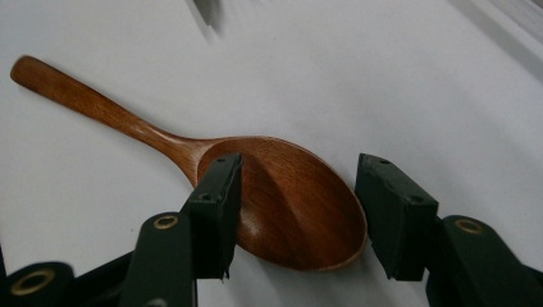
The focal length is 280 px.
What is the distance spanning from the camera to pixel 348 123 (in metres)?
0.121

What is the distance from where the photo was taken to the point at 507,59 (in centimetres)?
12.3

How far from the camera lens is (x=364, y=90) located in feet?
0.412

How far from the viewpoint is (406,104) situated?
121mm

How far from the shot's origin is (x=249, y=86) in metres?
0.133

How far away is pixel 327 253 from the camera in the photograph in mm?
83

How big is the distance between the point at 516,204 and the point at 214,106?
0.127 metres

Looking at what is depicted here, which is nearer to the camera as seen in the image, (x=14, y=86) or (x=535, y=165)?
(x=535, y=165)

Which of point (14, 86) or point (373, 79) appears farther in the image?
point (14, 86)

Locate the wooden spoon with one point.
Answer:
[282,211]

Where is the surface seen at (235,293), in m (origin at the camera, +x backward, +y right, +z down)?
(-0.102, -0.013, 0.052)

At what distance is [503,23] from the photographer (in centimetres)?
12.9

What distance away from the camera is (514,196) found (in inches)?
4.03

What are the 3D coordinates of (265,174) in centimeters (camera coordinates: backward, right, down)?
(-9.2, -0.2, 0.7)

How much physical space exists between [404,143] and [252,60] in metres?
0.080

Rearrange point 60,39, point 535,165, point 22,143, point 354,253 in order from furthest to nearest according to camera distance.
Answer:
1. point 60,39
2. point 22,143
3. point 535,165
4. point 354,253

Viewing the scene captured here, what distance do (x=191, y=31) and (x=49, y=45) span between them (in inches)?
3.29

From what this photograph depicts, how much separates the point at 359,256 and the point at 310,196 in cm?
2.3
